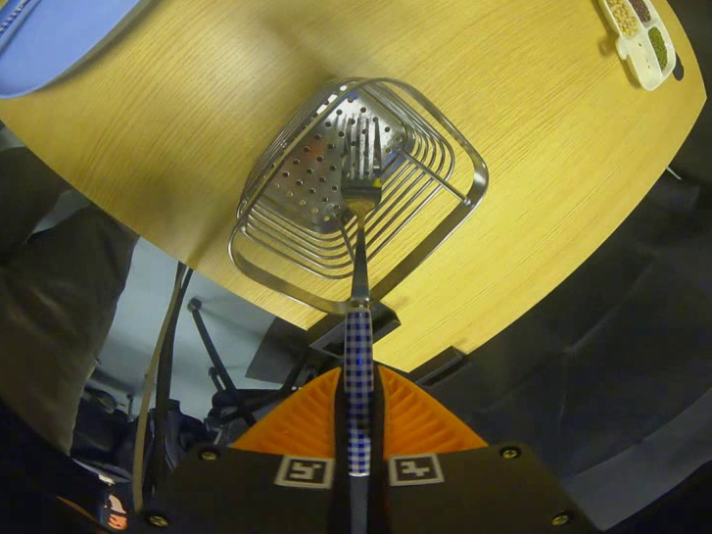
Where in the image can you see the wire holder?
[300, 170]

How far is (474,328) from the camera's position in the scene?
0.380m

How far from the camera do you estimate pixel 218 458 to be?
0.217 ft

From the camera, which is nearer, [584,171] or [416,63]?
[416,63]

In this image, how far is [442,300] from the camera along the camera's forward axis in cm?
33.0

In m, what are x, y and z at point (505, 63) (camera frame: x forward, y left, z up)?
(0.174, -0.113, 0.174)

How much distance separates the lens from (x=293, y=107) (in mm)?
179

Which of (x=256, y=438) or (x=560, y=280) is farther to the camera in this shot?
(x=560, y=280)

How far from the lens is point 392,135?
0.202 metres

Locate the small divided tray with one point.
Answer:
[640,33]

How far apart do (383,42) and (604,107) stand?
9.33 inches

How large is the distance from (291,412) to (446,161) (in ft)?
0.707

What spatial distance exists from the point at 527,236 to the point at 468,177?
11.4cm

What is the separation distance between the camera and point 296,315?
305 millimetres

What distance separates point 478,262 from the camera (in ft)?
0.997

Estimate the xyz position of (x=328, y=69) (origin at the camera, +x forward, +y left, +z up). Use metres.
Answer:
(0.165, 0.018, 0.142)

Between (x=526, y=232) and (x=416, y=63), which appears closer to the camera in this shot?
(x=416, y=63)

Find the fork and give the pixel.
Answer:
(360, 273)

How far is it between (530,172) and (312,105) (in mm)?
199

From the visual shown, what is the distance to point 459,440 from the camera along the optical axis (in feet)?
0.270
